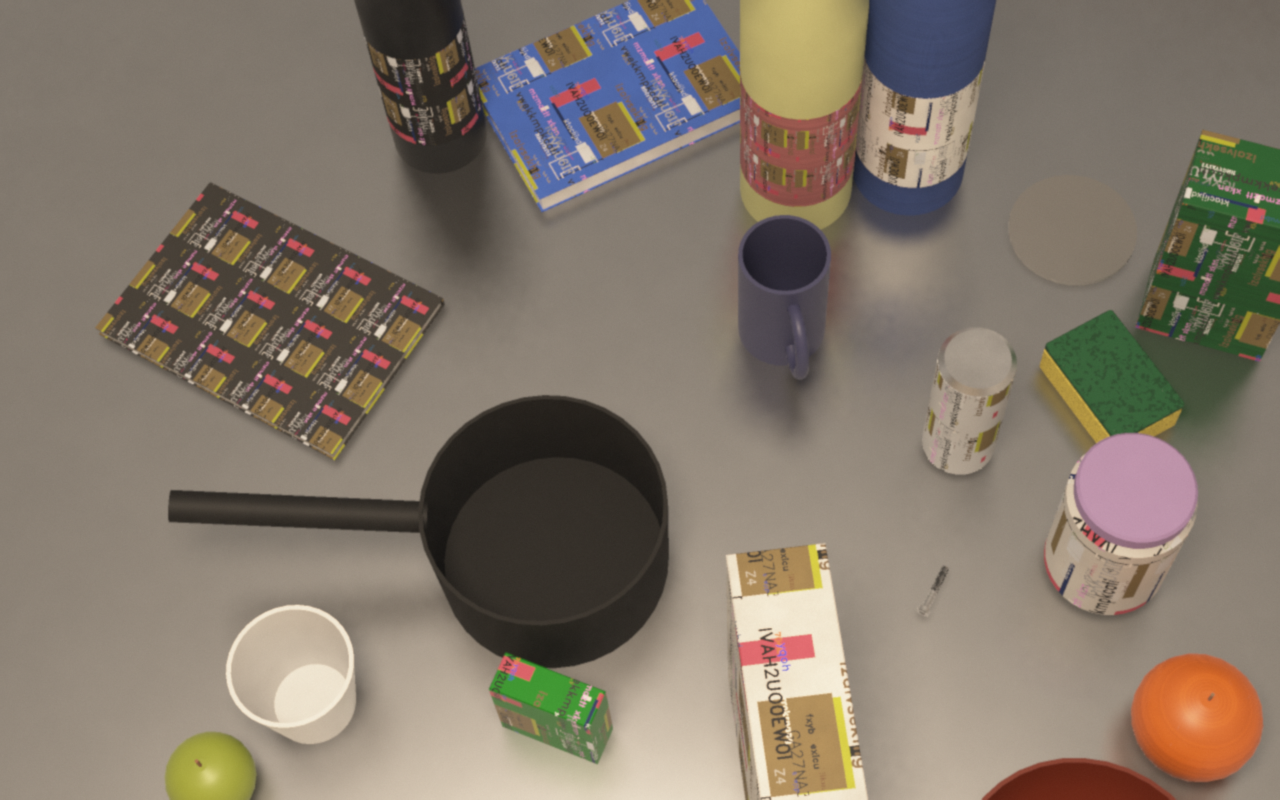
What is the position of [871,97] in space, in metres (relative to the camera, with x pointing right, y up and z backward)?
(0.169, 0.220, -1.401)

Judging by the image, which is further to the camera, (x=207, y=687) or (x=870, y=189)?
(x=870, y=189)

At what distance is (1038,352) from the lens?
4.743 ft

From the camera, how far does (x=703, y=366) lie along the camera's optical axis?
4.769 feet

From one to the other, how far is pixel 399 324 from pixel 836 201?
348 millimetres

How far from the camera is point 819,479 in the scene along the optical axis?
1407 millimetres

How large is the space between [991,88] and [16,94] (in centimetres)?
80.3

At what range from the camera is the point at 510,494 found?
55.46 inches

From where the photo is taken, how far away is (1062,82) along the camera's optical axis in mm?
1555

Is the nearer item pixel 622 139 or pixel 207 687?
pixel 207 687

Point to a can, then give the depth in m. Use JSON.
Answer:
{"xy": [968, 399], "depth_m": 1.293}

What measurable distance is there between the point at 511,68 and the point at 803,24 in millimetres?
352

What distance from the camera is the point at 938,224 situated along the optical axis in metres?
1.500

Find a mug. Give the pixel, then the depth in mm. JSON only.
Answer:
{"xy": [783, 314], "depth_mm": 1380}

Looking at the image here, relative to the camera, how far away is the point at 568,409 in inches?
53.19

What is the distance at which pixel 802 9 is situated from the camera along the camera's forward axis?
1.277 meters

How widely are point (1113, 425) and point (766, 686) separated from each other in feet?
1.344

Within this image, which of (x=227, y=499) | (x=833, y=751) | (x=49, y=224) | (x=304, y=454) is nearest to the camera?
(x=833, y=751)

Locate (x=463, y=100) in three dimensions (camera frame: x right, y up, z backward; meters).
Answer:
(-0.136, 0.230, -1.478)
